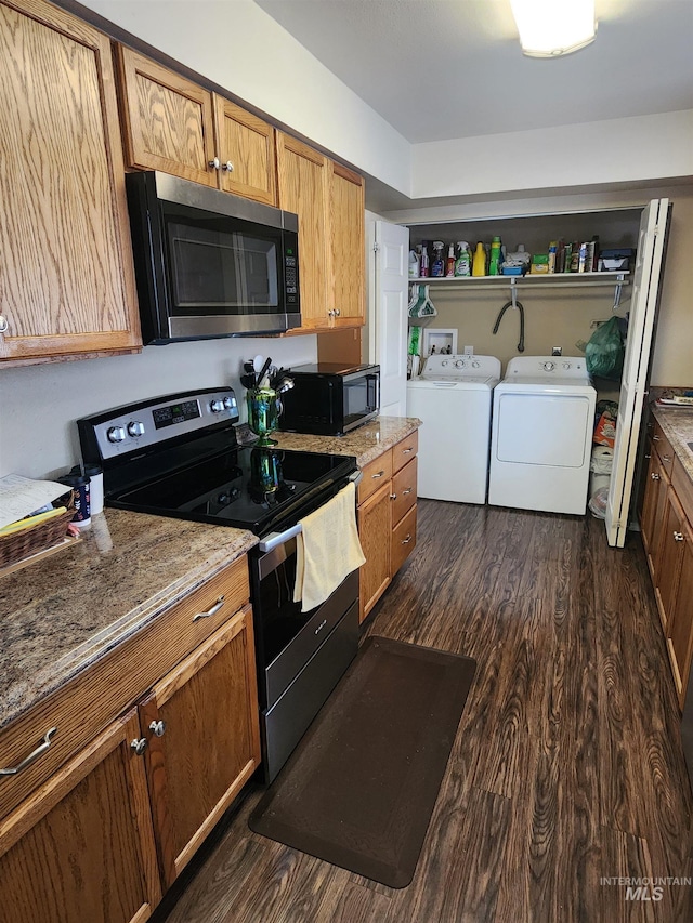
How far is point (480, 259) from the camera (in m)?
4.016
